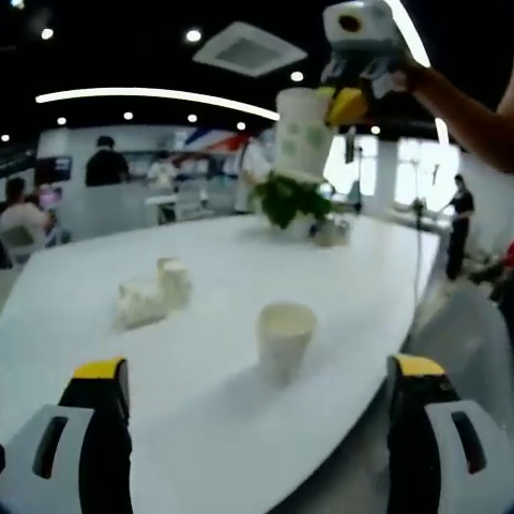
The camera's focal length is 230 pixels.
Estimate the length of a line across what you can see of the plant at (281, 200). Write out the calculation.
Physical span ≈ 31.4 cm
Endpoints: (255, 194), (328, 213)
Span in pixels = √((328 - 255)² + (213 - 194)²) = 75 px
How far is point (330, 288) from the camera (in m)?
0.537
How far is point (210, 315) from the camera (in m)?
0.416
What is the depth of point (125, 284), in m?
0.402
